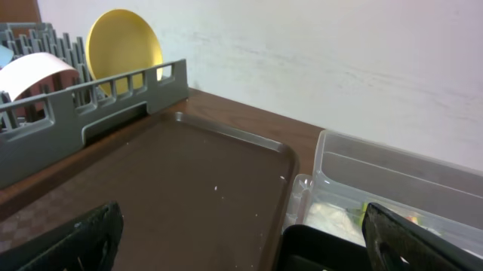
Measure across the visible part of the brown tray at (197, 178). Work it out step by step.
Real span ≈ 32.5 cm
Edge pixels: (50, 191), (289, 191)
Apparent span = 289 - 50 = 239 px
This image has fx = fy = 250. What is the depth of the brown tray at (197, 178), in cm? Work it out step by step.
Distance = focal length × real span / apparent span = 250 × 32.5 / 239 = 34.0 cm
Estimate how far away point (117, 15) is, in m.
0.45
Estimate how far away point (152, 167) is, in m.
0.38
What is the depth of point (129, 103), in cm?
46.8
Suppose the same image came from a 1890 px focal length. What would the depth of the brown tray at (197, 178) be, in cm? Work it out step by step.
Distance = focal length × real span / apparent span = 1890 × 32.5 / 239 = 257.0 cm
